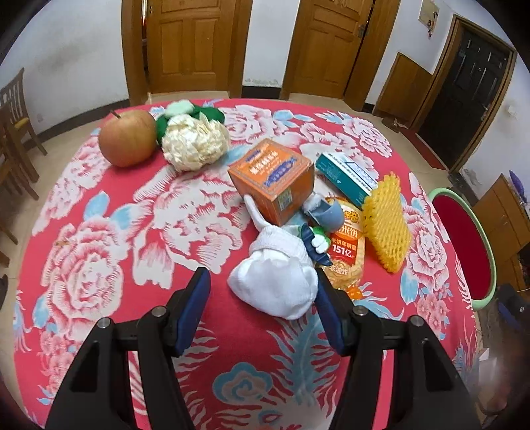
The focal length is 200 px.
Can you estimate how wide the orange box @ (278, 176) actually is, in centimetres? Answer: Probably around 5.8 centimetres.
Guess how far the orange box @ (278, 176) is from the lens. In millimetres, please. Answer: Looks like 137 millimetres.
